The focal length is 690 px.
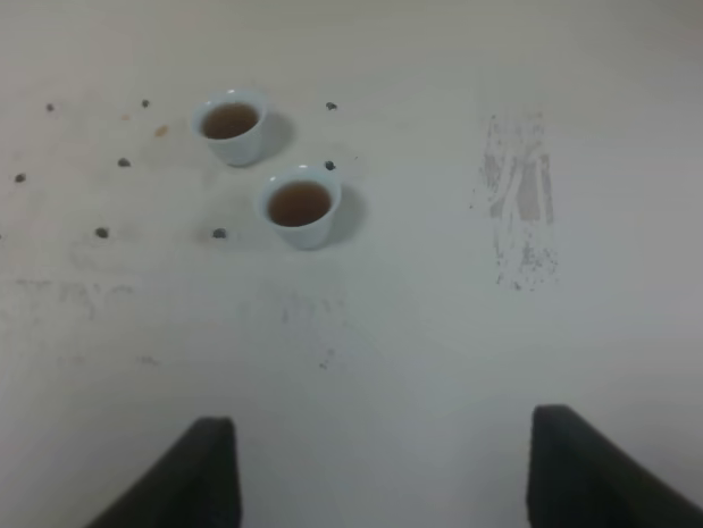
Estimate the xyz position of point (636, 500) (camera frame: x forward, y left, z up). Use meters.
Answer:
(0.104, -0.042, -0.035)

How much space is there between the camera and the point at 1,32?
67.5 cm

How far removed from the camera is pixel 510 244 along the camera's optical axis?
46.8cm

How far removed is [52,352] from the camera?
17.48 inches

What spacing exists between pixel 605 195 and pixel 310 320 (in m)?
0.226

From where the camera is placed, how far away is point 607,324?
42.5 cm

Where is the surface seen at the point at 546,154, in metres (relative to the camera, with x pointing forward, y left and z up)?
(0.517, -0.145, 0.081)

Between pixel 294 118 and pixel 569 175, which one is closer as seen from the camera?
pixel 569 175

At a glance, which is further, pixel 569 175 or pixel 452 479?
pixel 569 175

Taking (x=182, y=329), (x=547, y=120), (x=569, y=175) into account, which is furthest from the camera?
(x=547, y=120)

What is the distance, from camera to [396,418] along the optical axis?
396 mm

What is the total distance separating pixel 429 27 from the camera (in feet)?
2.056

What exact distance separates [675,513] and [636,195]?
0.426 m

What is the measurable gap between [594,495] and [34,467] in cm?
36.6

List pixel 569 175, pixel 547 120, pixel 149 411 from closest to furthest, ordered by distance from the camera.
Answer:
pixel 149 411 → pixel 569 175 → pixel 547 120

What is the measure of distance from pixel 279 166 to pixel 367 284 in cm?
13.4

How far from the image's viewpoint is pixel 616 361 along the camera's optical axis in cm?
40.9

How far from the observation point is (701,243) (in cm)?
45.7

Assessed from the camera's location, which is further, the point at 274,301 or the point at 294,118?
the point at 294,118

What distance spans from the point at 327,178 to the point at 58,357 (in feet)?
0.676

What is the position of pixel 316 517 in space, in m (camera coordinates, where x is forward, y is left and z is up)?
(0.366, 0.018, -0.133)

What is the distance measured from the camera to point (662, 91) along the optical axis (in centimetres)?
55.0

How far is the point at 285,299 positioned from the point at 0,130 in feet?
1.022
